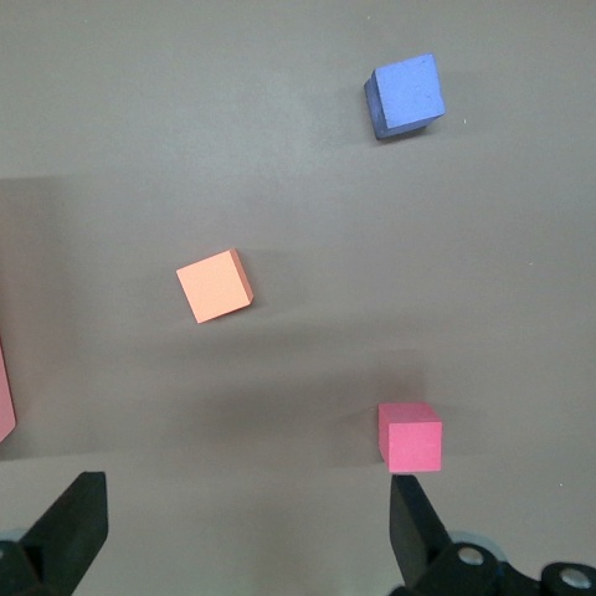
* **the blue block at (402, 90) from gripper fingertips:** 425 mm.
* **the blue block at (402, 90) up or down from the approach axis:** Up.
